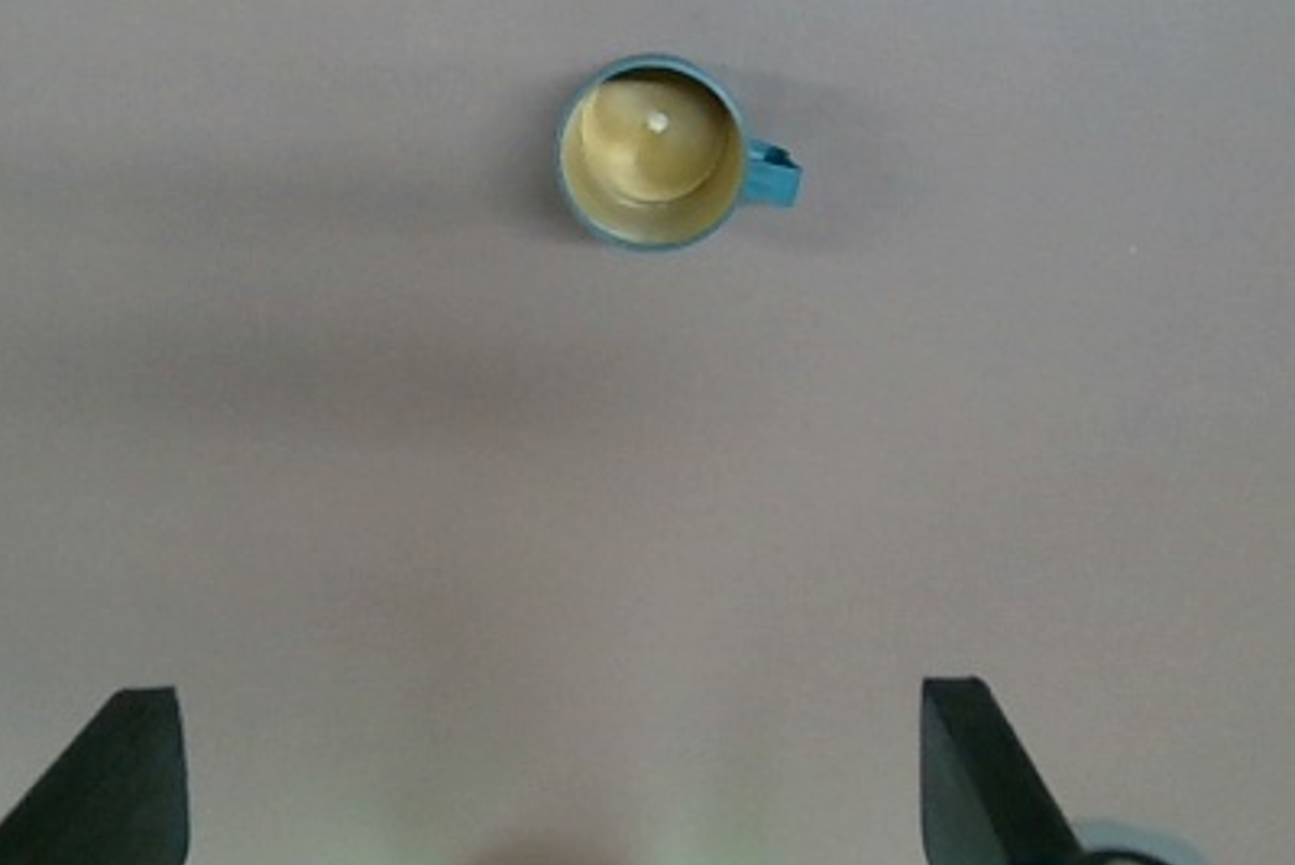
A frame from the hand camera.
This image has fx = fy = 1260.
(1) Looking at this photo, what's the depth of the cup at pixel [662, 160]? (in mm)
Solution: 616 mm.
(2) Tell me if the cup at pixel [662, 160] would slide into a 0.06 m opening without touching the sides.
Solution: No.
